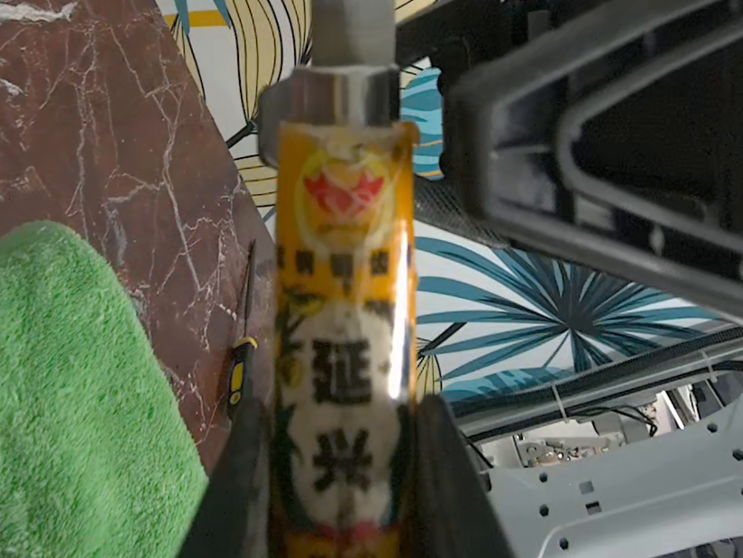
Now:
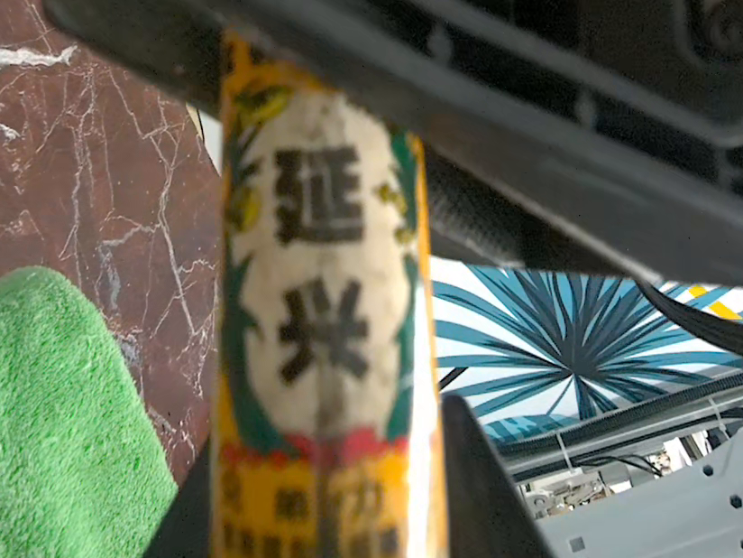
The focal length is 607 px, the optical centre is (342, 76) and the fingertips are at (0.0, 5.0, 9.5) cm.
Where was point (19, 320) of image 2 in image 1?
[30, 273]
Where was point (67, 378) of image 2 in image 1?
[80, 331]
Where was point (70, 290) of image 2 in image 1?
[81, 244]
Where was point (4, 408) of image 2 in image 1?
[19, 359]
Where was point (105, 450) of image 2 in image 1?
[119, 399]
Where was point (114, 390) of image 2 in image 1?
[126, 342]
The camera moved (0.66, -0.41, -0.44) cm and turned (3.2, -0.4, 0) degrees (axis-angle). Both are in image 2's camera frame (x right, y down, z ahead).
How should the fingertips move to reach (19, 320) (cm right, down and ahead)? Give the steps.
Same point in image 1: (30, 273)
Lens distortion: small, but non-square pixels can throw off triangulation
Estimated depth ~ 22.2 cm
Right of the camera ~ -11.8 cm
Down from the camera ~ 8.3 cm
From the fingertips = (right, down, depth) - fingertips = (-11.8, 8.3, 22.2) - (0.0, 5.0, 9.5) = (-11.8, 3.3, 12.7) cm
Would the fingertips close on that exact spot? no
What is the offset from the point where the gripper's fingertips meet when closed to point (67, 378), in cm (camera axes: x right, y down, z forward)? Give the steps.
Same point in image 1: (80, 331)
Lens distortion: small, but non-square pixels can throw off triangulation
Estimated depth ~ 22.2 cm
Right of the camera ~ -10.1 cm
Down from the camera ~ 10.4 cm
From the fingertips = (right, down, depth) - fingertips = (-10.1, 10.4, 22.2) - (0.0, 5.0, 9.5) = (-10.1, 5.4, 12.7) cm
Would the fingertips close on that exact spot? no
